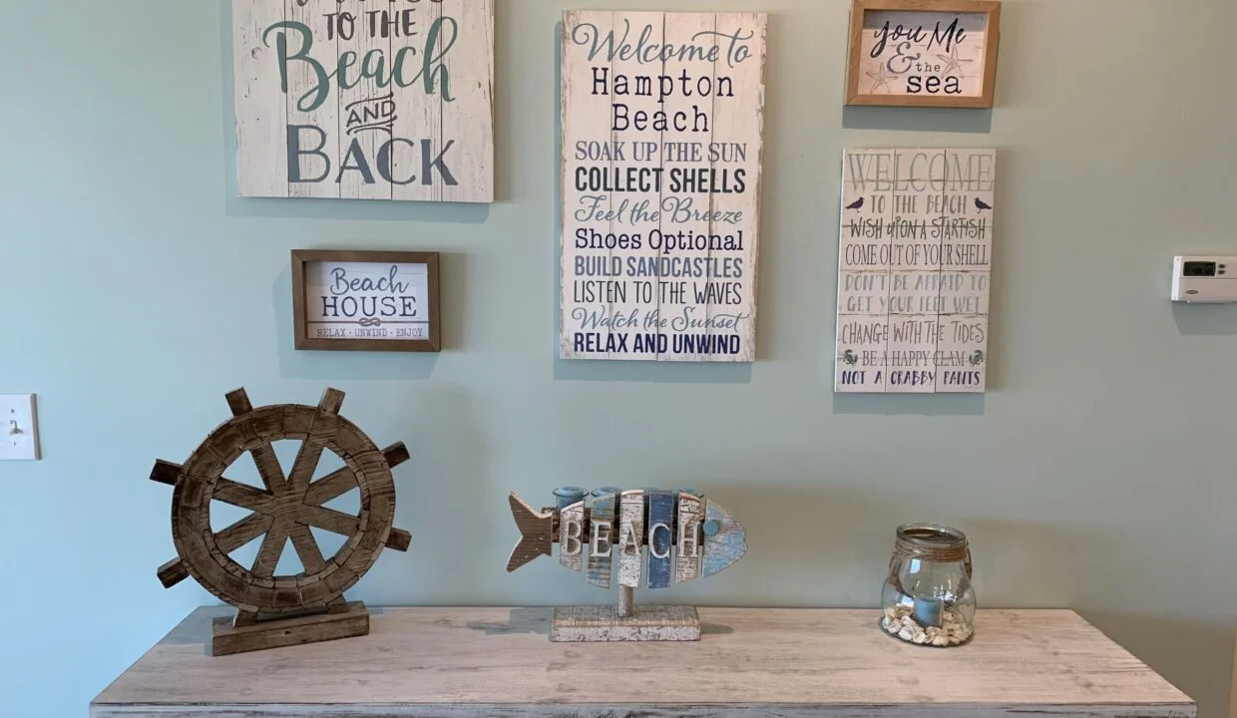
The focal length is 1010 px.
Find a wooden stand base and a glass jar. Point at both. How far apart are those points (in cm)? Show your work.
Wooden stand base: at (288, 630), depth ≈ 155.2 cm
Glass jar: at (929, 587), depth ≈ 163.3 cm
Offset in the image plane ≈ 101.5 cm
Depth offset = 163.3 - 155.2 = 8.1 cm
Straight-line distance = sqrt(offset in the image plane^2 + depth offset^2) = sqrt(101.5^2 + 8.1^2) = 101.8 cm
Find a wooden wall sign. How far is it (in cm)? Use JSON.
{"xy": [660, 184], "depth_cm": 164.9}
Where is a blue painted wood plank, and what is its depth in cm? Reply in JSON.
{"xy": [659, 538], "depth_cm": 158.0}
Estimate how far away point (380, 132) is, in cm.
163.2
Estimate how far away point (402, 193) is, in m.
1.64
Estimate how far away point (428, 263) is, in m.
1.65
